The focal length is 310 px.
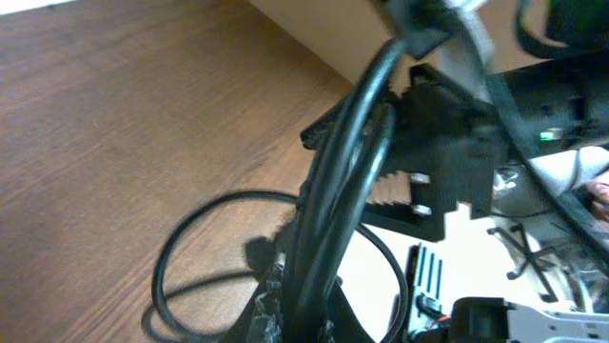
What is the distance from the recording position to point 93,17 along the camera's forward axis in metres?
0.518

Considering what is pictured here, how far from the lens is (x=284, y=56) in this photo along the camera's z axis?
0.736 m

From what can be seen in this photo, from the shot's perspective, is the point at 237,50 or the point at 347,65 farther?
the point at 347,65

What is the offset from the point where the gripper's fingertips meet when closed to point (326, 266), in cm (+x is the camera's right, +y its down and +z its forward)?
(0.7, -1.0, -1.6)

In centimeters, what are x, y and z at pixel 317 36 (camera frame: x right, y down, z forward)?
(3.1, -34.9, 79.5)

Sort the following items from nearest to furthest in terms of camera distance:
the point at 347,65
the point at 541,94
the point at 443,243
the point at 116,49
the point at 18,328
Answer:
1. the point at 541,94
2. the point at 18,328
3. the point at 116,49
4. the point at 443,243
5. the point at 347,65

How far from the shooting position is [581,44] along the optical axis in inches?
6.46

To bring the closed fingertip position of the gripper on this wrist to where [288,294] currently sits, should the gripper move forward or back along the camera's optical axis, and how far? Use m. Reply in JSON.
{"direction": "back", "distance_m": 0.017}

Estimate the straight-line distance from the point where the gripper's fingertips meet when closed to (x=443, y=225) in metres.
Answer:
0.100

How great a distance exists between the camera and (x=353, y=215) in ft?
0.268

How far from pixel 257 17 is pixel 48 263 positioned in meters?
0.688

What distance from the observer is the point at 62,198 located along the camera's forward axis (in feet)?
1.139

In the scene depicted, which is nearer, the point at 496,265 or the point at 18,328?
the point at 18,328

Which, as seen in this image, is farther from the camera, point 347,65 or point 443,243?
point 347,65

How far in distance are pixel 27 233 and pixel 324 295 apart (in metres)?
0.380

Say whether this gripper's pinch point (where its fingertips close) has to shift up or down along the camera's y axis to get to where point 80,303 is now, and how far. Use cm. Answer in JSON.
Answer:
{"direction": "down", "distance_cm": 9.7}

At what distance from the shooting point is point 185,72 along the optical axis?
0.550 meters

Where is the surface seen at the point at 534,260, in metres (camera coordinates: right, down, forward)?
(1.777, 0.686, 2.371)

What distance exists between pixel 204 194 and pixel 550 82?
395 mm

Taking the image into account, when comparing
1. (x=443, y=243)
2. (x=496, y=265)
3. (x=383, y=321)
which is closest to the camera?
(x=383, y=321)

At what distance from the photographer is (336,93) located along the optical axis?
75.9cm

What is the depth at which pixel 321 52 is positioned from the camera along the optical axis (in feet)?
2.674

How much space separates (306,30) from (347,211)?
0.807m

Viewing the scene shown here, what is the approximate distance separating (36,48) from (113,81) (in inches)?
4.07

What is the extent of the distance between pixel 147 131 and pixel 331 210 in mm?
440

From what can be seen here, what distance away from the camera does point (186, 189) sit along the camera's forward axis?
1.402 ft

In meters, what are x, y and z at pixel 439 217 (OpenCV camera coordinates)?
(0.070, 0.024, 0.161)
